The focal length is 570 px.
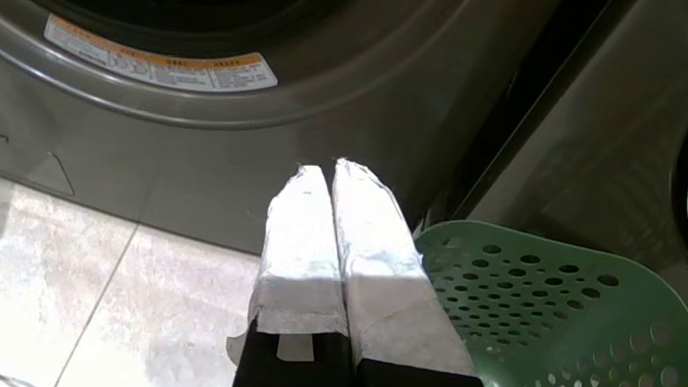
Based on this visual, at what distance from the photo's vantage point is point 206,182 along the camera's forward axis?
662 mm

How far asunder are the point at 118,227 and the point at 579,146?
61.2 centimetres

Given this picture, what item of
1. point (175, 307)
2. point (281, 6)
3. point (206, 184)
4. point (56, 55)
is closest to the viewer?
point (281, 6)

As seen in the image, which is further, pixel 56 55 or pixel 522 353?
pixel 522 353

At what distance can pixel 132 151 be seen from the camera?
2.091ft

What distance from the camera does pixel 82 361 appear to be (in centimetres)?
70.0

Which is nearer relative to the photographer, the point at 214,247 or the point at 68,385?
the point at 68,385

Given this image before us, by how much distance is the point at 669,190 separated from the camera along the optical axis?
47.5 cm

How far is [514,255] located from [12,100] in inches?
22.11

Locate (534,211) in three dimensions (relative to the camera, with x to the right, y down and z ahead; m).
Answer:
(0.180, 0.017, 0.564)

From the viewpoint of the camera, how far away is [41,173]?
29.02 inches

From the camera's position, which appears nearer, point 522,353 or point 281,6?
point 281,6

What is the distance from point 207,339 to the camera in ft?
2.45

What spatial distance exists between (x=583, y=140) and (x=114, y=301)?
0.60m

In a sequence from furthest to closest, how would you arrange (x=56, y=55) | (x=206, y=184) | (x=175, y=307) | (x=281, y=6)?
(x=175, y=307)
(x=206, y=184)
(x=56, y=55)
(x=281, y=6)

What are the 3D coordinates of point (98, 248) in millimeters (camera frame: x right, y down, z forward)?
(-350, 79, 779)

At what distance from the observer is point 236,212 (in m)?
0.71

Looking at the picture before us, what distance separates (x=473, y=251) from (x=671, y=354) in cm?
19.4

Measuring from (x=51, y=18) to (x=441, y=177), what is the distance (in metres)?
0.42

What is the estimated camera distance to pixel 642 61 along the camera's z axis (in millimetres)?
403

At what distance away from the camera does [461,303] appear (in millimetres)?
672

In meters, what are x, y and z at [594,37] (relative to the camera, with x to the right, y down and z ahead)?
(0.176, -0.110, 0.425)

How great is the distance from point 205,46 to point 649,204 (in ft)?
1.34
